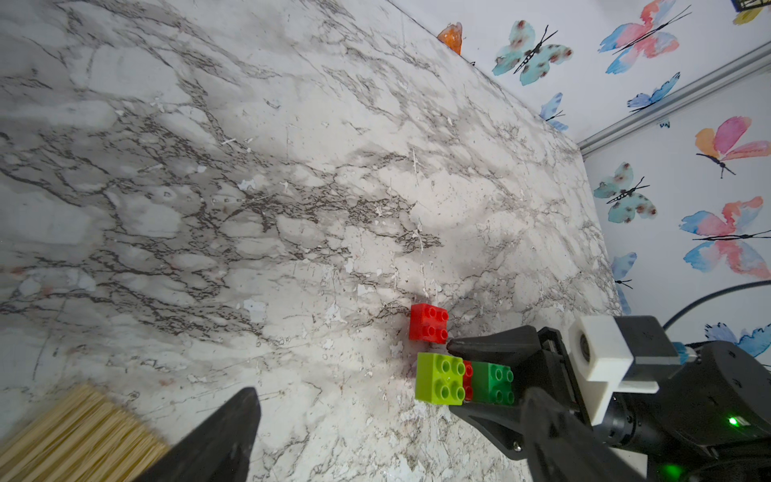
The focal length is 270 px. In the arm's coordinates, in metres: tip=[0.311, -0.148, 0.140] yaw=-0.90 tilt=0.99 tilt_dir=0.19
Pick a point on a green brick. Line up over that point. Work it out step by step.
Green brick: pixel (440, 368)
Spot straight below the gripper: (286, 377)
Error right in the picture ≈ 0.082 m
Error up in the picture ≈ 0.005 m
Picture right, in the arm's axes = (cos(yaw), sin(yaw)) = (cos(-0.90), sin(-0.90)) = (0.622, -0.783)
Picture up, in the arm's axes = (-sin(yaw), cos(yaw)) = (0.783, 0.622)
Move = error right * picture right + error up * picture up = 0.082 * (0.622, -0.783) + 0.005 * (0.783, 0.622) = (0.055, -0.061) m
Target = tip + move = (0.311, -0.148) + (0.055, -0.061) = (0.366, -0.209) m
Length of the move = sqrt(0.055^2 + (-0.061)^2) = 0.082 m
Lined up already (within 0.02 m)? 0.082 >= 0.02, so no
